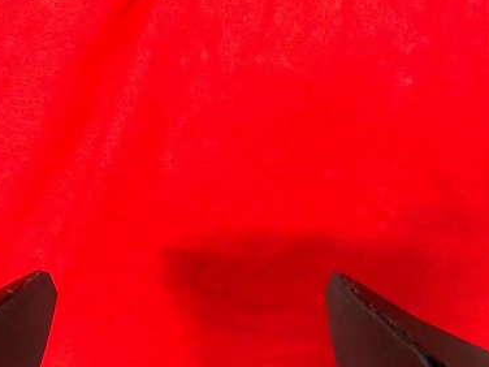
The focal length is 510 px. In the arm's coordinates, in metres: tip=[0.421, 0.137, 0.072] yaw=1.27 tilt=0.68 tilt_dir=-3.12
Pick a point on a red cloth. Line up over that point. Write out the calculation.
Red cloth: at (191, 113)
Where the gripper would land: (230, 238)
Offset right in the picture ≈ -0.015 m
Offset up in the picture ≈ 0.048 m
Picture right, in the arm's axes = (cos(yaw), sin(yaw)) = (cos(1.27), sin(1.27)) = (0.296, 0.955)
Picture up, in the arm's axes = (-sin(yaw), cos(yaw)) = (-0.955, 0.296)
Move = offset right × picture right + offset up × picture up = -0.015 × (0.296, 0.955) + 0.048 × (-0.955, 0.296) = (-0.050, 0.000) m
Target = tip + move = (0.421, 0.137) + (-0.050, 0.000) = (0.371, 0.137) m
Length of the move = √((-0.050)² + 0.000²) = 0.050 m
Already lined up (within 0.02 m)? 0.050 ≥ 0.02, so no
